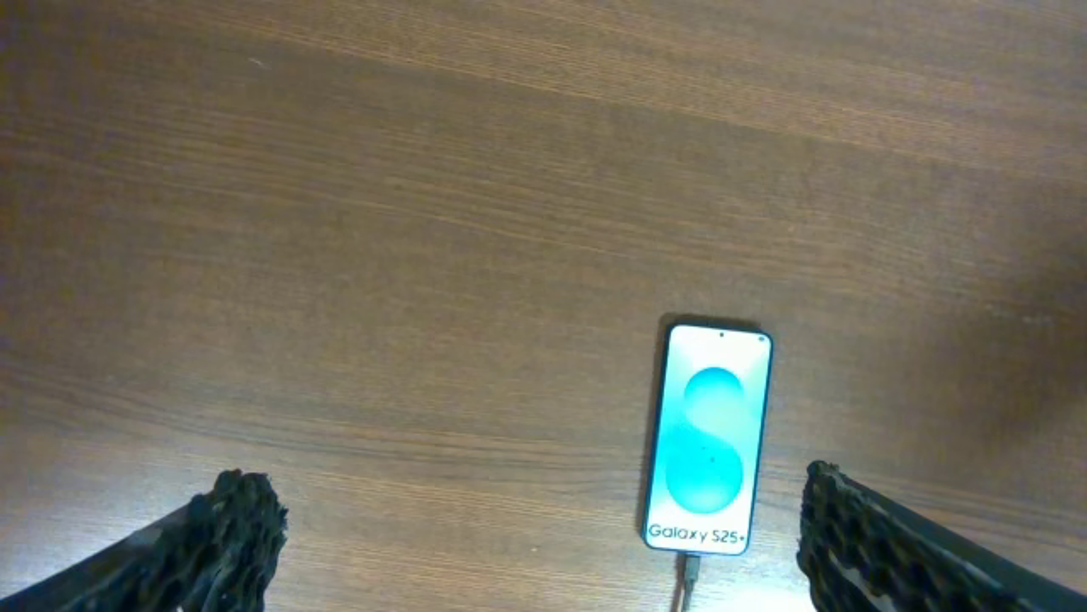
the phone span: 15.7 cm
true width of the phone: 7.4 cm
the phone range from camera: 38.2 cm
